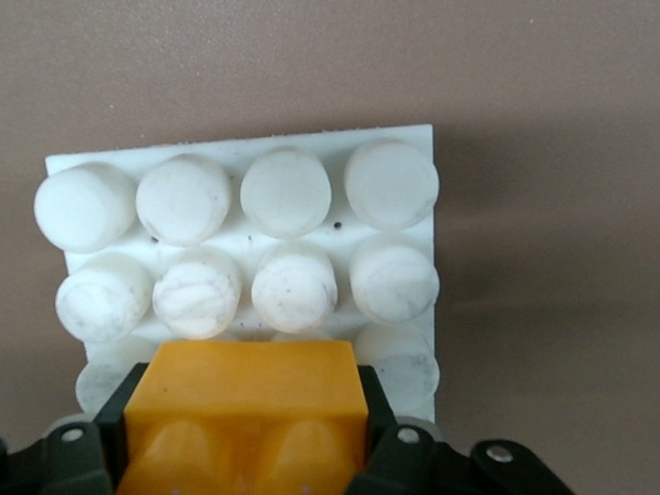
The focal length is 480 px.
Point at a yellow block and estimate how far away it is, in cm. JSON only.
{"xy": [227, 418], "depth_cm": 11.7}
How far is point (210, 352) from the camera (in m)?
0.146
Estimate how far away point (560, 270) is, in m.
0.168
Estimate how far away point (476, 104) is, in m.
0.155
